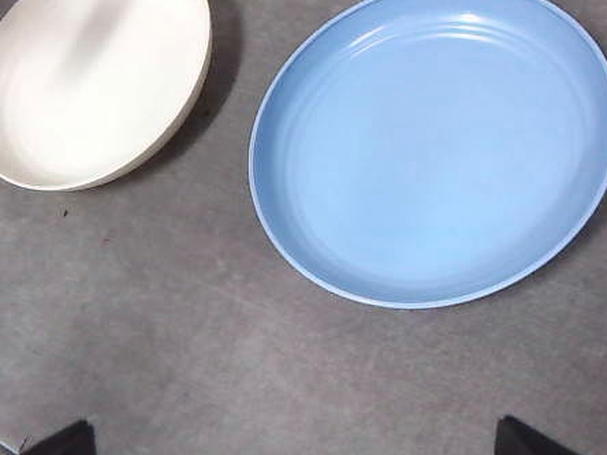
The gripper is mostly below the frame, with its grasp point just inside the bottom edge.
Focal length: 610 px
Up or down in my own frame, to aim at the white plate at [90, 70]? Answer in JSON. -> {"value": "up"}
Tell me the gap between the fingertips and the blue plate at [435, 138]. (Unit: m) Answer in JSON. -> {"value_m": 0.278}
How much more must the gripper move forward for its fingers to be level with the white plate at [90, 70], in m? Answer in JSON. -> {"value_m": 0.390}
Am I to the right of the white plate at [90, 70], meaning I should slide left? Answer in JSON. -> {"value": true}
